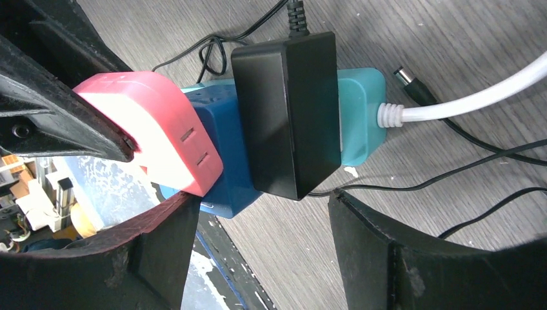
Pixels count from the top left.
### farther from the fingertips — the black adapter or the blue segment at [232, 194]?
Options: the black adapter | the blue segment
the black adapter

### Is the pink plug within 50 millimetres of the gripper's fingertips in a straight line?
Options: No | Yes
No

